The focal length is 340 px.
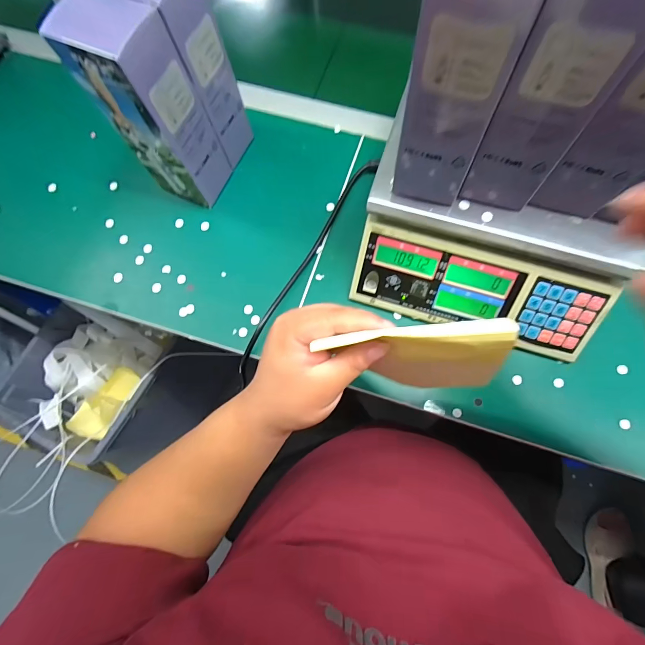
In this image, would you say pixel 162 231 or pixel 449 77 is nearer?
pixel 449 77

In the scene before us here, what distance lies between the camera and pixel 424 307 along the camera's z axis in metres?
0.40

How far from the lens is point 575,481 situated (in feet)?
3.18

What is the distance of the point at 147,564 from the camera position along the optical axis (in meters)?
0.27

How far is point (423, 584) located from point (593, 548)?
1.01 m

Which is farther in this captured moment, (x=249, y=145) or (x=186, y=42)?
(x=249, y=145)

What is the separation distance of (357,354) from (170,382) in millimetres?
579

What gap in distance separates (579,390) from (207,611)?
0.42m

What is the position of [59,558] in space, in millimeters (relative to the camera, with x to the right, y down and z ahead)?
(-214, 194, 284)

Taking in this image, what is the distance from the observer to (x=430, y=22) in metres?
0.22

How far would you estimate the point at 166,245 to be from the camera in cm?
47.7

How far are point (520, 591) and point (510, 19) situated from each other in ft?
1.18

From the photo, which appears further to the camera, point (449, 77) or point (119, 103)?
point (119, 103)

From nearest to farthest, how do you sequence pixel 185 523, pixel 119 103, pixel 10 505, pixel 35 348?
pixel 185 523
pixel 119 103
pixel 10 505
pixel 35 348

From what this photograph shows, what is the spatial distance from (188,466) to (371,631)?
0.18m

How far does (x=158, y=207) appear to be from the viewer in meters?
0.49

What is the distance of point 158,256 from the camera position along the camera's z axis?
472 millimetres

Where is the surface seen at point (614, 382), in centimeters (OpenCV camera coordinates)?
(33.4, 6.9, 36.9)

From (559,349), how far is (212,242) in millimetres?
450

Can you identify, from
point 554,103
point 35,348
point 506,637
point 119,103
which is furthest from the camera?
point 35,348

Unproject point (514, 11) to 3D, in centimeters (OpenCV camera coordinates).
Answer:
(10.8, -17.3, 19.7)

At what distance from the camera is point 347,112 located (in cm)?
51.9

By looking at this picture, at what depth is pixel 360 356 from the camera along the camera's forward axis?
0.25 m
